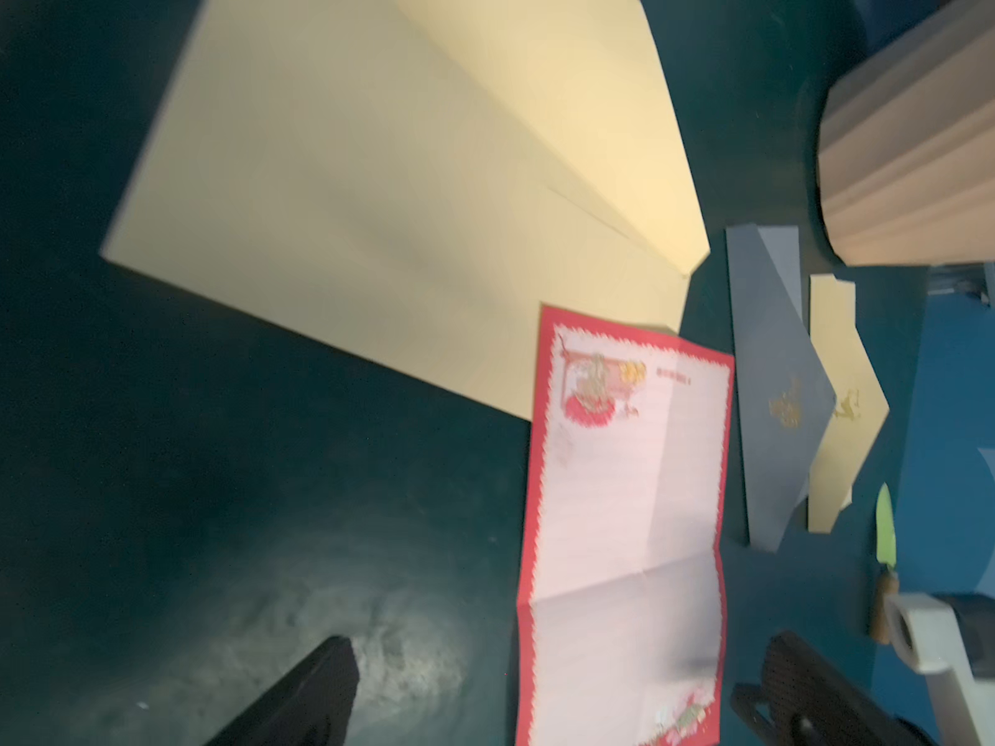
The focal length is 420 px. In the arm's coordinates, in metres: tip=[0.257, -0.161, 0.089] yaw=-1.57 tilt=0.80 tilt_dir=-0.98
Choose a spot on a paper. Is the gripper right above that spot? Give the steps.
Paper: pixel (623, 584)
Where the gripper would land: (423, 534)
Gap right in the picture ≈ 0.109 m
Gap up in the picture ≈ -0.051 m
Picture right, in the arm's axes = (cos(yaw), sin(yaw)) = (cos(-1.57), sin(-1.57)) = (0.001, -1.000)
Picture up, in the arm's axes = (-sin(yaw), cos(yaw)) = (1.000, 0.001)
Move = gap right × picture right + gap up × picture up = 0.109 × (0.001, -1.000) + (-0.051) × (1.000, 0.001) = (-0.051, -0.109) m
Goal = tip + move = (0.257, -0.161) + (-0.051, -0.109) = (0.206, -0.270) m
Length of the move = √((-0.051)² + (-0.109)²) = 0.120 m
Lined up (within 0.02 m)? 0.120 ≥ 0.02, so no
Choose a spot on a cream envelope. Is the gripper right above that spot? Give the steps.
Cream envelope: pixel (387, 188)
Where the gripper would land: (423, 534)
Gap right in the picture ≈ -0.011 m
Gap up in the picture ≈ 0.113 m
Picture right, in the arm's axes = (cos(yaw), sin(yaw)) = (cos(-1.57), sin(-1.57)) = (0.001, -1.000)
Picture up, in the arm's axes = (-sin(yaw), cos(yaw)) = (1.000, 0.001)
Move = gap right × picture right + gap up × picture up = -0.011 × (0.001, -1.000) + 0.113 × (1.000, 0.001) = (0.113, 0.011) m
Goal = tip + move = (0.257, -0.161) + (0.113, 0.011) = (0.370, -0.150) m
Length of the move = √(0.113² + 0.011²) = 0.114 m
Lined up (within 0.02 m)? 0.114 ≥ 0.02, so no
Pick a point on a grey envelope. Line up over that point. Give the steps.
Grey envelope: pixel (785, 390)
Where the gripper would land: (423, 534)
Gap right in the picture ≈ 0.233 m
Gap up in the picture ≈ 0.044 m
Picture right, in the arm's axes = (cos(yaw), sin(yaw)) = (cos(-1.57), sin(-1.57)) = (0.001, -1.000)
Picture up, in the arm's axes = (-sin(yaw), cos(yaw)) = (1.000, 0.001)
Move = gap right × picture right + gap up × picture up = 0.233 × (0.001, -1.000) + 0.044 × (1.000, 0.001) = (0.044, -0.233) m
Goal = tip + move = (0.257, -0.161) + (0.044, -0.233) = (0.301, -0.394) m
Length of the move = √(0.044² + (-0.233)²) = 0.237 m
Lined up before the move (within 0.02 m)? 0.237 ≥ 0.02, so no
